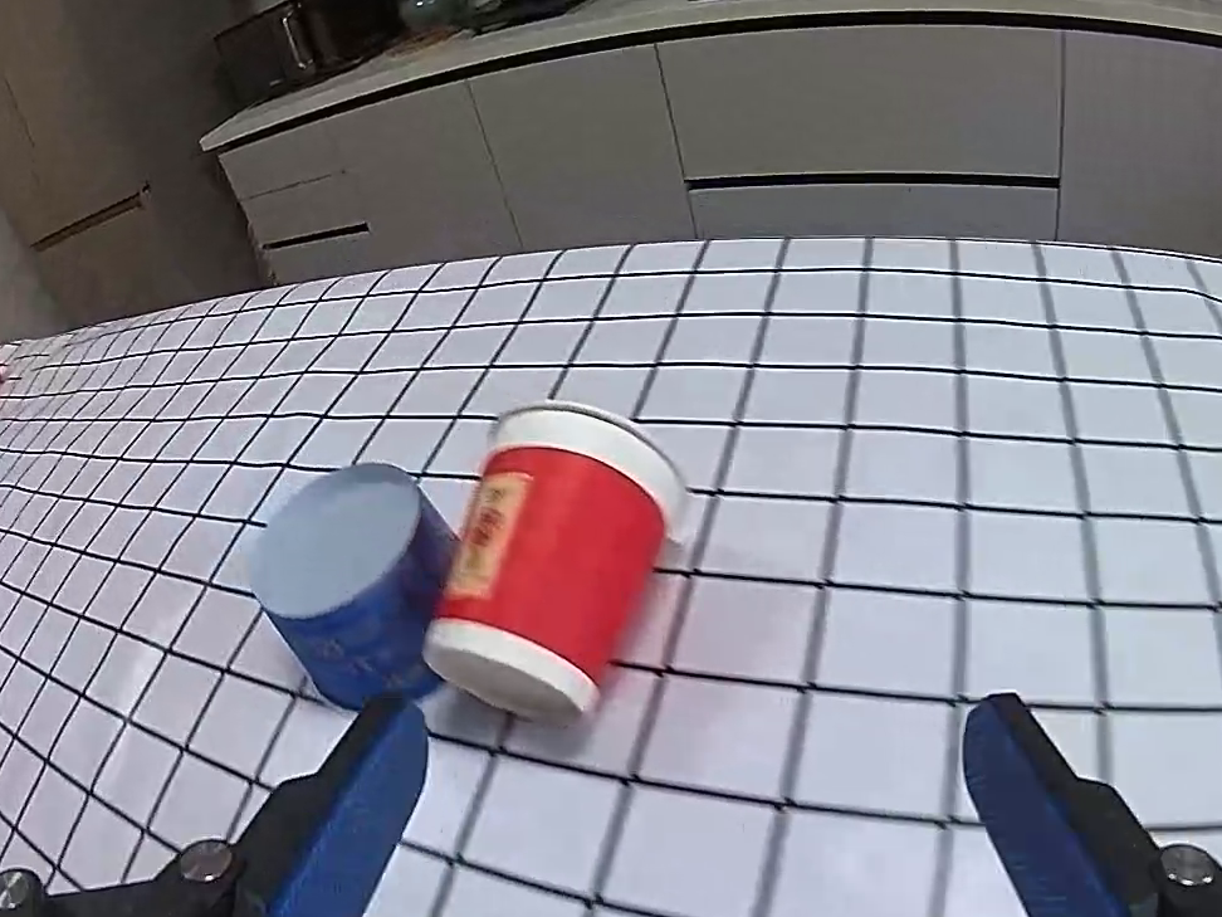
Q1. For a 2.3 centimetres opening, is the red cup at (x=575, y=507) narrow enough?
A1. no

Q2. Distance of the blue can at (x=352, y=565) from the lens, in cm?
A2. The distance between the lens and the blue can at (x=352, y=565) is 22 centimetres.

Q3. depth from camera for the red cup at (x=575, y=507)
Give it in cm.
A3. The depth of the red cup at (x=575, y=507) is 21 centimetres.

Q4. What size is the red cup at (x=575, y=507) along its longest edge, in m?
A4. The physical length of the red cup at (x=575, y=507) comes to roughly 0.09 metres.

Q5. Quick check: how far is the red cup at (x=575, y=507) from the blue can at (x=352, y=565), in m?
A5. In the real scene, the red cup at (x=575, y=507) and the blue can at (x=352, y=565) are separated by 0.08 metres, point to point.

